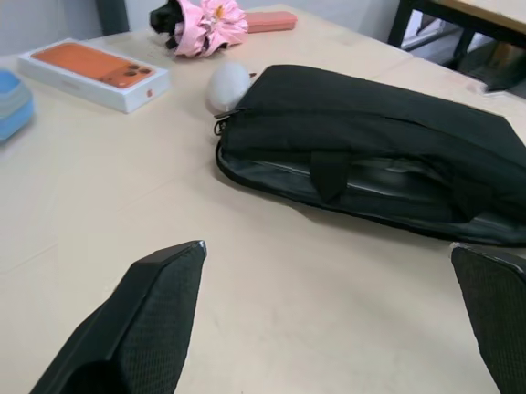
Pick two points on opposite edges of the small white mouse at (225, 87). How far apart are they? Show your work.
Real size ≈ 7.0 cm
Edges: (212, 106), (242, 66)
Size in pixels = sqrt((242 - 212)^2 + (106 - 66)^2) = 50 px
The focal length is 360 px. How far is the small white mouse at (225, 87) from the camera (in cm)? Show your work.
Depth = focal length * real size / size in pixels = 360 * 7.0 / 50 = 50.4 cm
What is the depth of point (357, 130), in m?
0.370
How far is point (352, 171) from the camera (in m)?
0.355
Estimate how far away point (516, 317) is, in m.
0.073
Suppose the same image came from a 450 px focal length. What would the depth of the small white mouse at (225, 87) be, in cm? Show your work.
Depth = focal length * real size / size in pixels = 450 * 7.0 / 50 = 63.0 cm
